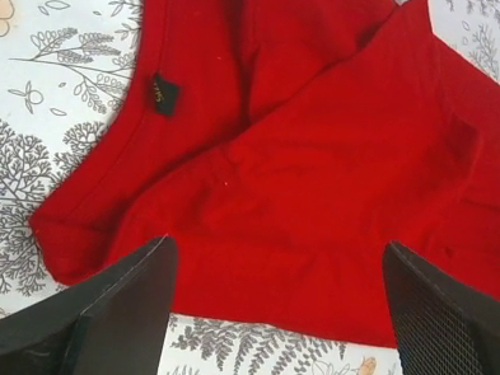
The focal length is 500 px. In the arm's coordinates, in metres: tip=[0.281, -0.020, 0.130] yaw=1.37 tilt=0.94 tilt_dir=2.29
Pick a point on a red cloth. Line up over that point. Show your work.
Red cloth: at (328, 134)
Going straight down, the gripper lands at: (129, 194)
Error right in the image ≈ 0.119 m
Error up in the image ≈ 0.023 m
Image right, in the arm's axes = (cos(yaw), sin(yaw)) = (cos(1.37), sin(1.37)) = (0.199, 0.980)
Image up, in the arm's axes = (-sin(yaw), cos(yaw)) = (-0.980, 0.199)
Move = error right × image right + error up × image up = 0.119 × (0.199, 0.980) + 0.023 × (-0.980, 0.199) = (0.001, 0.121) m
New position = tip + move = (0.281, -0.020) + (0.001, 0.121) = (0.282, 0.101) m
Distance to move = √(0.001² + 0.121²) = 0.121 m
Lined up already (within 0.02 m)? 0.121 ≥ 0.02, so no
